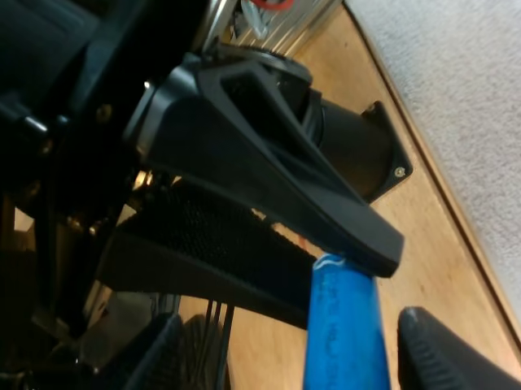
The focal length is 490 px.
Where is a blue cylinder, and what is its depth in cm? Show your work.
Position in the image: (346, 359)
Edges: (308, 322), (380, 322)
Apparent span = 380 - 308 = 72 px
Physical span ≈ 1.6 cm
Depth = focal length × physical span / apparent span = 490 × 1.6 / 72 = 10.9 cm
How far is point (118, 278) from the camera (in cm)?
14.4
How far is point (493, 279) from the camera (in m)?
0.324
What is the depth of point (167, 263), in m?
0.139
